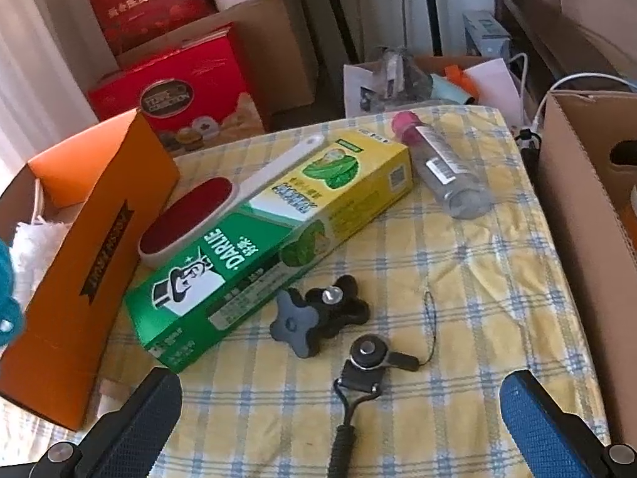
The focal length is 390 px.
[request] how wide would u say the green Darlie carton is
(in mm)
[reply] Approximately 67 millimeters
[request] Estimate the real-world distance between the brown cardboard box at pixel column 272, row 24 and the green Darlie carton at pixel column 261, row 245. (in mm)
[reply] Approximately 588 millimeters
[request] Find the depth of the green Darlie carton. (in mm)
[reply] Approximately 245 millimeters
